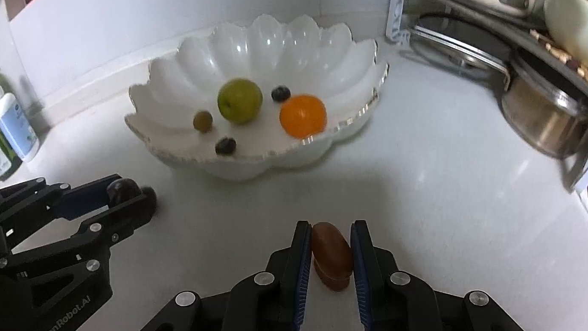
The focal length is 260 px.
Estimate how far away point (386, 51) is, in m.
0.429
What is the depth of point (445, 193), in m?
0.231
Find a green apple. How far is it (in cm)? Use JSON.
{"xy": [240, 98], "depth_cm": 24.6}
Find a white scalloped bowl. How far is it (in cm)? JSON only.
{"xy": [304, 57], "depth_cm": 34.2}
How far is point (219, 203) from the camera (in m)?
0.217
